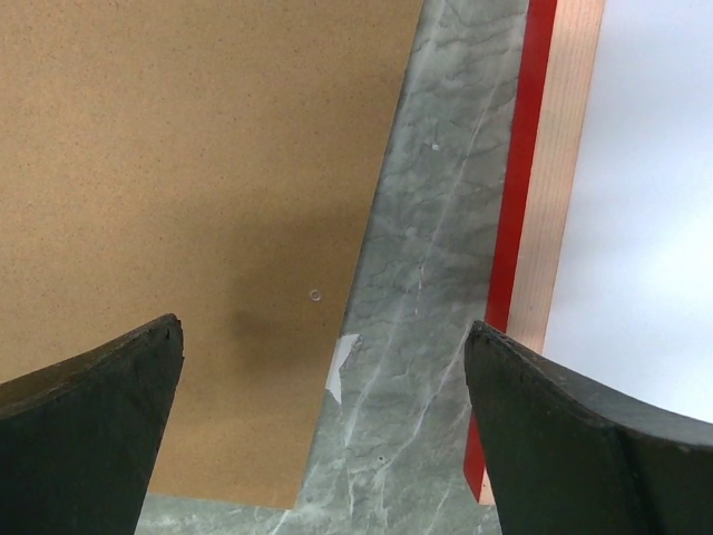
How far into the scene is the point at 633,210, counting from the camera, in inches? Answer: 7.7 in
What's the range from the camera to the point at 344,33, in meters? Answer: 0.159 m
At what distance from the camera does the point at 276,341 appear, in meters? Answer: 0.188 m
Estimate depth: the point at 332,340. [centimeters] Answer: 19.0 cm
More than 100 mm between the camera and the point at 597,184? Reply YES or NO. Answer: YES
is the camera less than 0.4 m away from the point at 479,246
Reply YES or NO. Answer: YES
